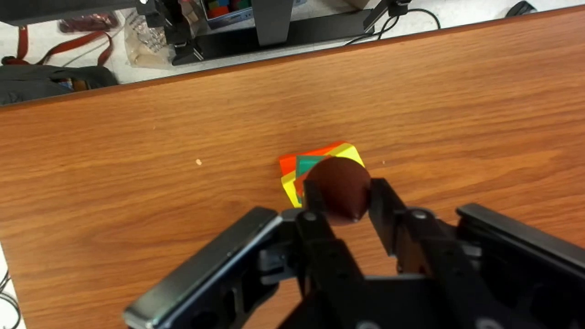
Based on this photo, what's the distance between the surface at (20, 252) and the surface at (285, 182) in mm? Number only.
250
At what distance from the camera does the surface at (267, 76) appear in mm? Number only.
286
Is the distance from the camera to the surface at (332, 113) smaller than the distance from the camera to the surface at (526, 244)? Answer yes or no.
No
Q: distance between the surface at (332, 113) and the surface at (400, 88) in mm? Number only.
63
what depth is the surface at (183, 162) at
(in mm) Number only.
294
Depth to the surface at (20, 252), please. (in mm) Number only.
300
